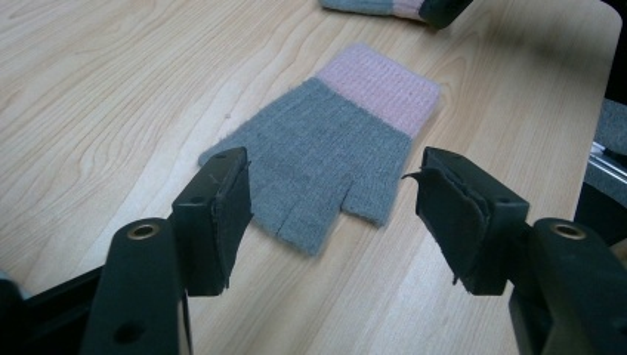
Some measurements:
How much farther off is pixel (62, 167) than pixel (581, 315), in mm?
139 mm
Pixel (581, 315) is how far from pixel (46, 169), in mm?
244 mm
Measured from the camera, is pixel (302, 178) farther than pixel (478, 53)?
no
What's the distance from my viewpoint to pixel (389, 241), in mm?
192 mm
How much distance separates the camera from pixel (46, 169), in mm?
188 mm
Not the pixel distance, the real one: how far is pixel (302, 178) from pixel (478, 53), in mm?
205 mm
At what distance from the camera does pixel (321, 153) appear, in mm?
201 mm
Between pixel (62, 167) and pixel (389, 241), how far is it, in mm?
200 mm
